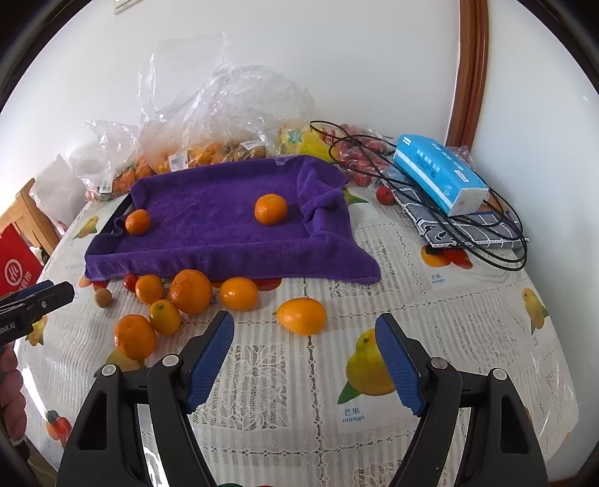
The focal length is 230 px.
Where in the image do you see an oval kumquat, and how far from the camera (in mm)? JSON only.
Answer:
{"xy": [301, 315], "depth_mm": 181}

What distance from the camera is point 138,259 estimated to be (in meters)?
0.213

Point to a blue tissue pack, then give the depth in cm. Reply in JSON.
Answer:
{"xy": [440, 174], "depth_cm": 27.4}

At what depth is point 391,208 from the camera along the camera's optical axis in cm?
32.1

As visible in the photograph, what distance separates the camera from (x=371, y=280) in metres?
0.227

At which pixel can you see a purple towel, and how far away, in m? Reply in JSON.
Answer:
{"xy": [224, 221], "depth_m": 0.295}

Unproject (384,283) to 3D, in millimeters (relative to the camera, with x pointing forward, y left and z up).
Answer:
(230, -84, -29)

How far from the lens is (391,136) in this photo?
488 mm

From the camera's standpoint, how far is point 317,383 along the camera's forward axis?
0.164 metres

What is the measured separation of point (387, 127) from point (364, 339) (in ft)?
1.638

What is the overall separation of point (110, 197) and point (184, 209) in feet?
0.852

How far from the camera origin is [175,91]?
0.987 ft

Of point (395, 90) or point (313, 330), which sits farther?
point (395, 90)

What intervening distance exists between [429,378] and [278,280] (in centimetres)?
18.4

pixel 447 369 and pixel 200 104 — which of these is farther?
pixel 200 104

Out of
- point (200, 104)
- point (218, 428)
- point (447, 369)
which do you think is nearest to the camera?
point (447, 369)

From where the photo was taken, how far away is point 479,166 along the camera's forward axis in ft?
1.357

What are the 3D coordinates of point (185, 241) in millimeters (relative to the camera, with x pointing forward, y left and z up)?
(271, 153, 17)

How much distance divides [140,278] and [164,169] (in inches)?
12.84

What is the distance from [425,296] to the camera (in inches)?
8.44
